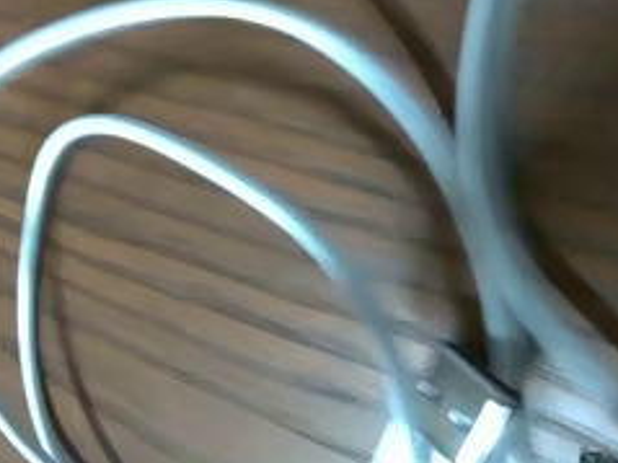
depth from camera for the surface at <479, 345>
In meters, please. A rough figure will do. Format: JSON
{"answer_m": 0.12}

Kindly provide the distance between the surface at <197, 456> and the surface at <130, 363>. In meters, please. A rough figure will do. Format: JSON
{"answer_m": 0.02}

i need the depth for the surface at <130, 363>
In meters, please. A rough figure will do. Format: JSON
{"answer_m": 0.16}

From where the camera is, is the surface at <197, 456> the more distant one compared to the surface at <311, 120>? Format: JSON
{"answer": true}

